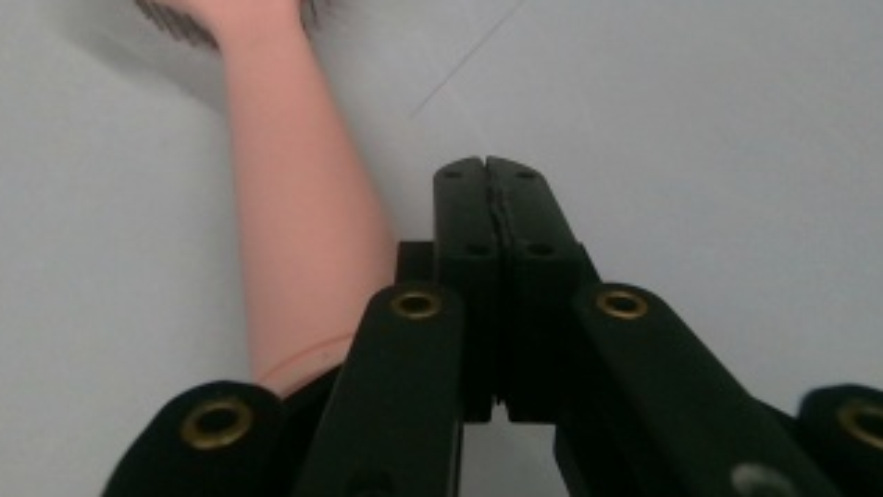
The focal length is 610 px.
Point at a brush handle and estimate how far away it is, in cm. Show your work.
Location: (315, 229)
Endpoints: (237, 205), (375, 191)
Size in pixels = sqrt((375 - 237)**2 + (205 - 191)**2) = 139 px
Actual size ~ 2.2 cm
Depth = focal length * actual size / size in pixels = 610 * 2.2 / 139 = 9.7 cm
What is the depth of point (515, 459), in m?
0.11
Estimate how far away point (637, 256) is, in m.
0.14
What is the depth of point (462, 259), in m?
0.08
